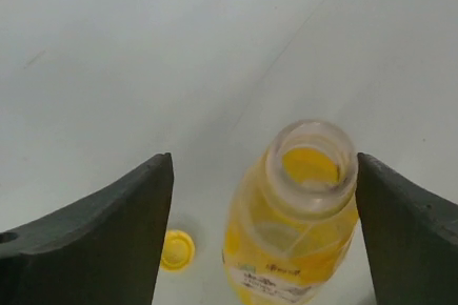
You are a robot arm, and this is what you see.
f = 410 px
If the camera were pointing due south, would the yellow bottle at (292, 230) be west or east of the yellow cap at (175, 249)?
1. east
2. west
2
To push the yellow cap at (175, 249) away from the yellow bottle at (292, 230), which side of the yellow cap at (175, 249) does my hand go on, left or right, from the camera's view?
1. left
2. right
2
